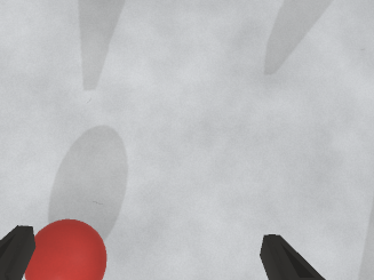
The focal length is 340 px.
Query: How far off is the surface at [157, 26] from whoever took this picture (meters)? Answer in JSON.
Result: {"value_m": 0.202}
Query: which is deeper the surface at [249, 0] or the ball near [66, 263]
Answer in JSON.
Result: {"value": "surface at [249, 0]"}
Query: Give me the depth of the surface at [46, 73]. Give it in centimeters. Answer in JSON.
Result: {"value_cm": 18.8}
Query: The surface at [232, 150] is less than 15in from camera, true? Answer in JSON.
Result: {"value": true}
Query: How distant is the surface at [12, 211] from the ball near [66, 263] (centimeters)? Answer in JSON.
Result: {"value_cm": 5.6}
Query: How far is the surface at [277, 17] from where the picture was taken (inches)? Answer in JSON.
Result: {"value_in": 8.6}
